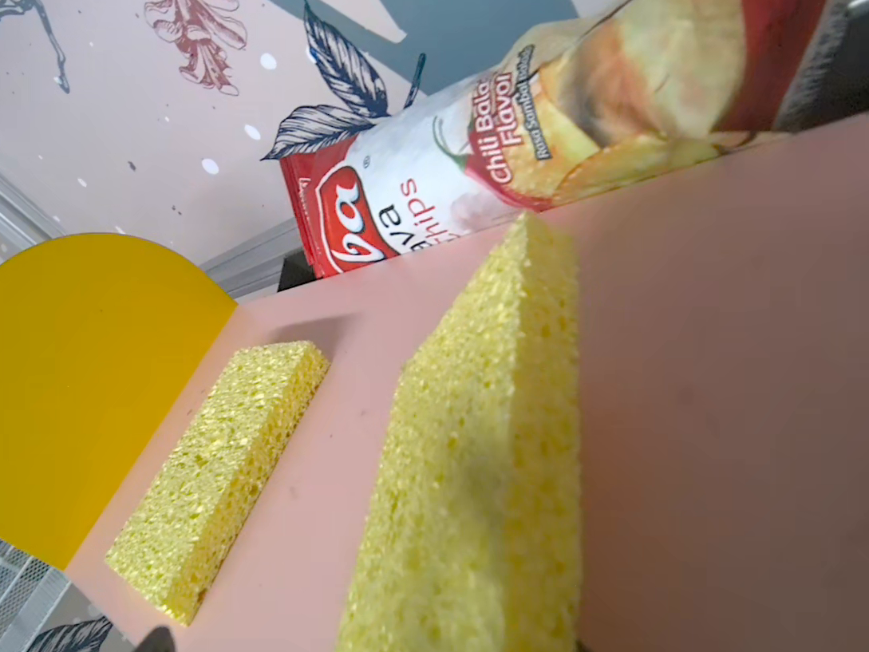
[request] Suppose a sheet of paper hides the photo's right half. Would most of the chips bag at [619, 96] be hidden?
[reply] Yes
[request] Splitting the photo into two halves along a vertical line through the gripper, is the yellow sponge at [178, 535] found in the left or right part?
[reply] Left
